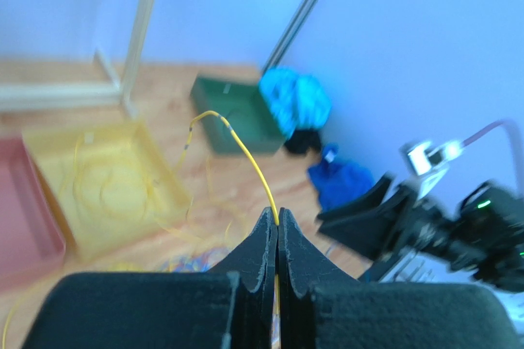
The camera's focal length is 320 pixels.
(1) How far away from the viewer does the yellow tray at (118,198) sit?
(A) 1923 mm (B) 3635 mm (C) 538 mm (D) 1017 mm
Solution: (C) 538 mm
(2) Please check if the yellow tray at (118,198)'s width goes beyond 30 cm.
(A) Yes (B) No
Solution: (B) No
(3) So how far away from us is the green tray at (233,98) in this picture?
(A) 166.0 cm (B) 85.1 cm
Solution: (B) 85.1 cm
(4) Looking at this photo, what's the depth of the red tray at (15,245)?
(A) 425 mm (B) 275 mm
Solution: (A) 425 mm
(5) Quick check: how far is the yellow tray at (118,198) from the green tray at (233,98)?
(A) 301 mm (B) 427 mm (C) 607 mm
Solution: (B) 427 mm
